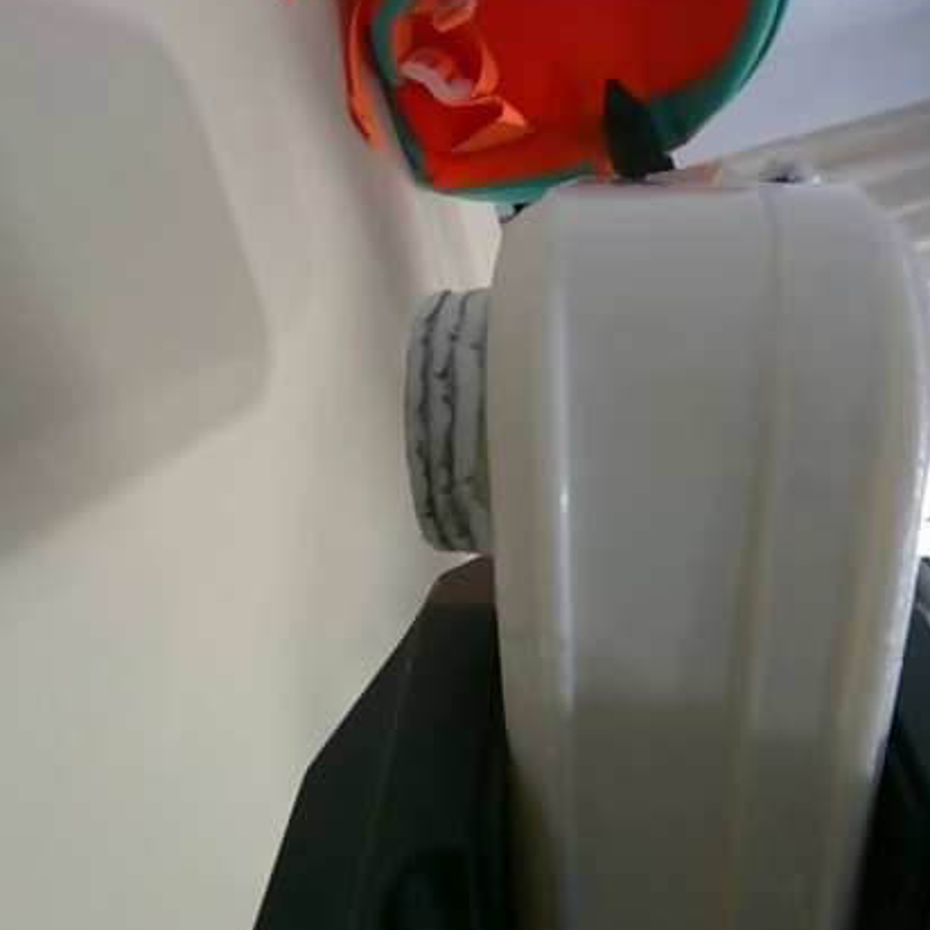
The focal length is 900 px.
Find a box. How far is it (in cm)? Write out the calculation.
Location: (691, 646)
Opposite edges: (499, 618), (908, 618)
Apparent size = 908 - 499 = 409 px
Physical size: about 2.6 cm
Depth = focal length * physical size / apparent size = 900 * 2.6 / 409 = 5.7 cm
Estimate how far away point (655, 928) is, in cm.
6.0
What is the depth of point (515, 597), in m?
0.057
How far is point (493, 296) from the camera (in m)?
0.061
